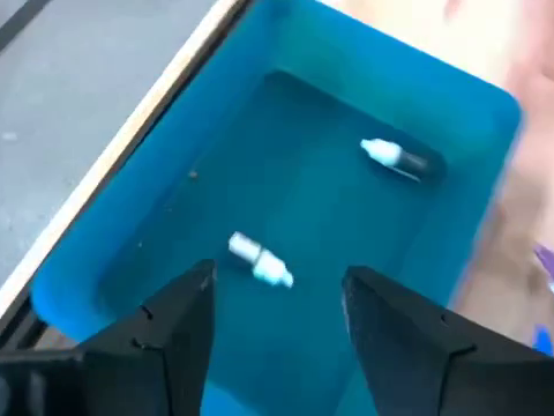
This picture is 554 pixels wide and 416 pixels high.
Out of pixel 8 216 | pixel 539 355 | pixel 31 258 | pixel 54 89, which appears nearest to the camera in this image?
pixel 539 355

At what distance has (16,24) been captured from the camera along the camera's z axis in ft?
4.277

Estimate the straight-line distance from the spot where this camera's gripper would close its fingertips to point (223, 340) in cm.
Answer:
15.1

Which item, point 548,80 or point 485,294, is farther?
point 548,80

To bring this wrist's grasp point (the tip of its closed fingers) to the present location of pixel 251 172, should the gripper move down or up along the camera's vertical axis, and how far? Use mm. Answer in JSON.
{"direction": "up", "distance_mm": 47}

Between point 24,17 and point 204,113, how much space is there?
4.983ft

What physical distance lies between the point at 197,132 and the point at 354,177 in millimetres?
123

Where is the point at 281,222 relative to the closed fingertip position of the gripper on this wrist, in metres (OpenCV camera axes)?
(0.001, -0.010, 0.163)

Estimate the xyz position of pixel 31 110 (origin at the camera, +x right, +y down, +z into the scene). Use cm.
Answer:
(-82.7, -32.9, 119.3)

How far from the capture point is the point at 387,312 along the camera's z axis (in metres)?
0.081

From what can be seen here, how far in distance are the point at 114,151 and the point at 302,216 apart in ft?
0.489

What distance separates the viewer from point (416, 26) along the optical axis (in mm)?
359

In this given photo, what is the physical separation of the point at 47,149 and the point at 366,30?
1.206 m

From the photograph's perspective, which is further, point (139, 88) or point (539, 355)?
point (139, 88)

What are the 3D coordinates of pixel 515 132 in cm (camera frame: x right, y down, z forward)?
(14.4, -4.6, 23.8)

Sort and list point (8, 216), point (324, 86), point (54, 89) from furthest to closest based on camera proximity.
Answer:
point (54, 89)
point (8, 216)
point (324, 86)

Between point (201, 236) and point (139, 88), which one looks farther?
point (139, 88)

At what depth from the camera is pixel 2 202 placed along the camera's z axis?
1.081 m

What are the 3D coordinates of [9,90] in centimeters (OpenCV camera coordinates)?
(-92.0, -40.4, 121.1)

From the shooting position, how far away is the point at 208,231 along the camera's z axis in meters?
0.264

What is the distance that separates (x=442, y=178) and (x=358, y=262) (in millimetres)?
95

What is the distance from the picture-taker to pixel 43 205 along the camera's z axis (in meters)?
1.092

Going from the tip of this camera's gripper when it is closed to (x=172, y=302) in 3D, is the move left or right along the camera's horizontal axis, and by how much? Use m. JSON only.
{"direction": "left", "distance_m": 0.023}

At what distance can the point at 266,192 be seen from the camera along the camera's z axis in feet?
0.918

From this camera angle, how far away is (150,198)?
254 millimetres

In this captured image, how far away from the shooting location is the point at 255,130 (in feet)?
0.975

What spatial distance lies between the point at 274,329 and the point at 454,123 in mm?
190
